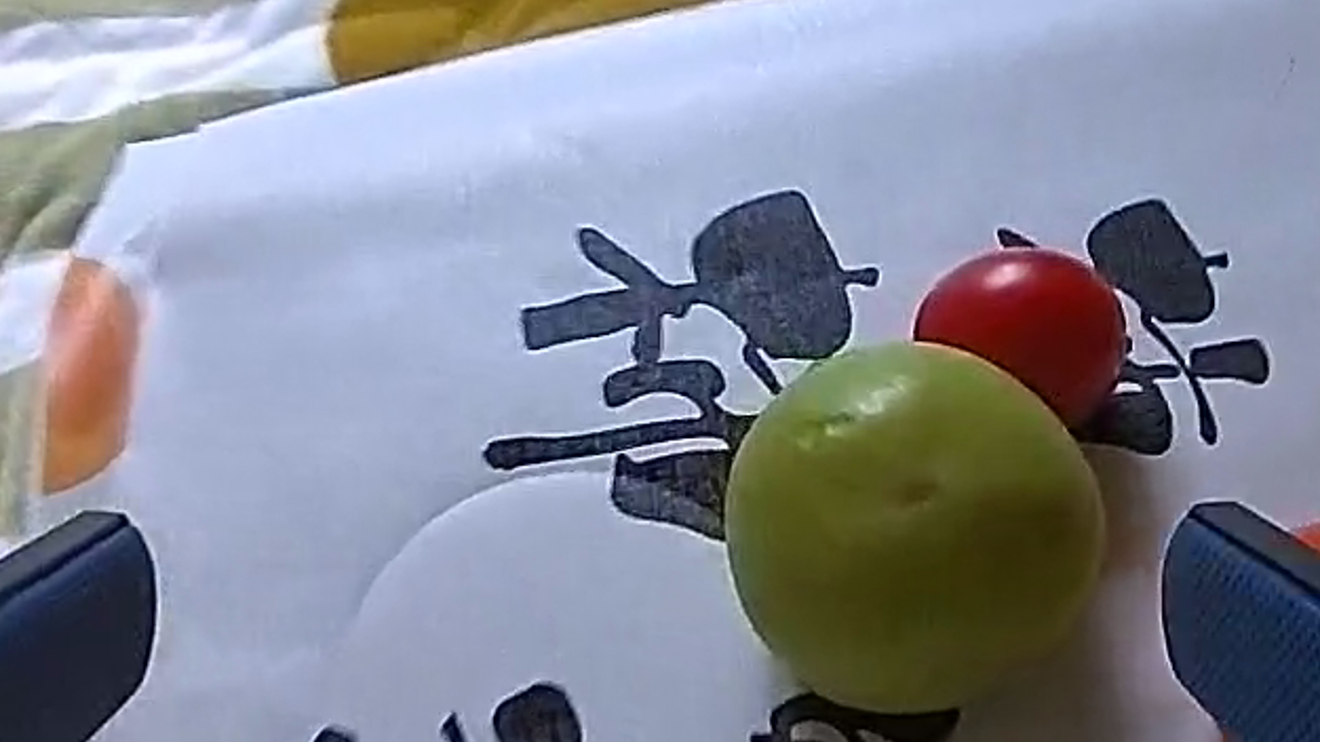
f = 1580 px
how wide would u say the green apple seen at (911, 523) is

The estimated width of the green apple seen at (911, 523) is 4.9 centimetres.

